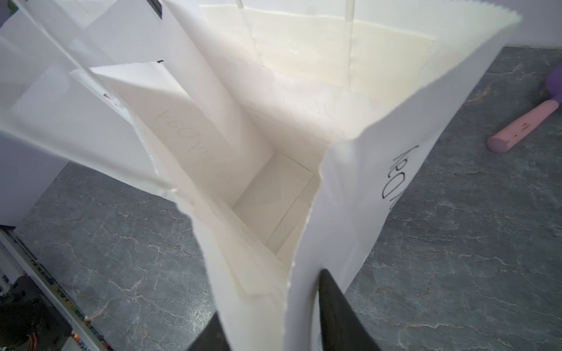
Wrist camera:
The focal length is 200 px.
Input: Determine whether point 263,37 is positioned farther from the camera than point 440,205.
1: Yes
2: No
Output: 2
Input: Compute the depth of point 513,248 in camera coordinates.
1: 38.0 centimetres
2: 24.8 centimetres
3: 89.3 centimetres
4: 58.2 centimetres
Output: 2
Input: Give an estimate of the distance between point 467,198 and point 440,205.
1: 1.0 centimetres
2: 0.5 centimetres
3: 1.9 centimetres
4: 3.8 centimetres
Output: 4
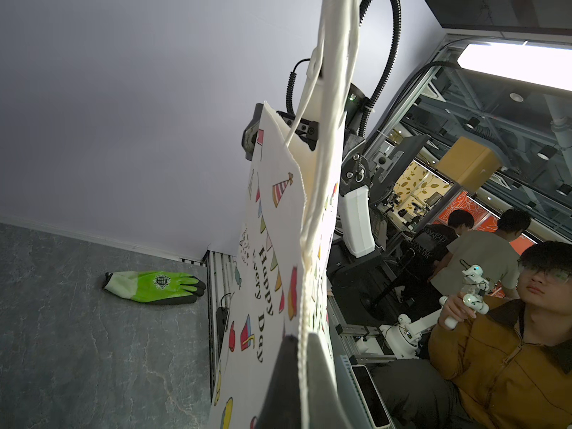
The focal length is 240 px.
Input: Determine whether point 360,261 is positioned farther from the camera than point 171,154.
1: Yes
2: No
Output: 2
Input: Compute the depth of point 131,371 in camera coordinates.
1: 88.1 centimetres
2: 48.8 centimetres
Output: 2
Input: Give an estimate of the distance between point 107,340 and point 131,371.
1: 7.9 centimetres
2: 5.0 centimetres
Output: 1
